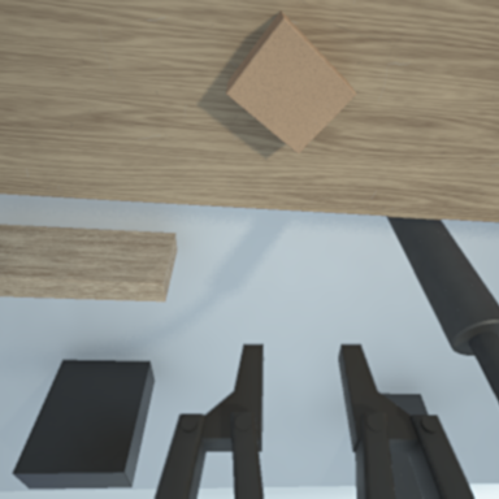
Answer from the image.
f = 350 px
Q: Can you tell how far the box @ (289,85) is from the camera in cm? Round it.
A: roughly 26 centimeters
Q: What is the separation between the fingertips and the surface at (477,131) in cm? Round it.
A: roughly 31 centimeters
Q: How far are the pincers' tips from the surface at (125,27) in cm? Round it.
A: roughly 27 centimeters
